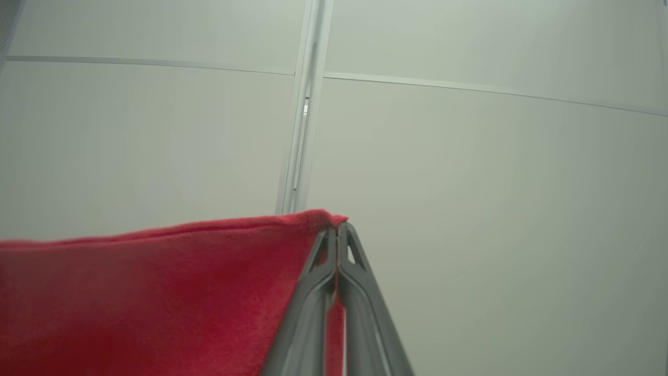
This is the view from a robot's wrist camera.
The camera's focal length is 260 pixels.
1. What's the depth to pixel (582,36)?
61.8 centimetres
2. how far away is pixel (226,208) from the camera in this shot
67.0 centimetres
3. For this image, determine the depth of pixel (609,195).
59.0 centimetres
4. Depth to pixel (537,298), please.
58.0 centimetres
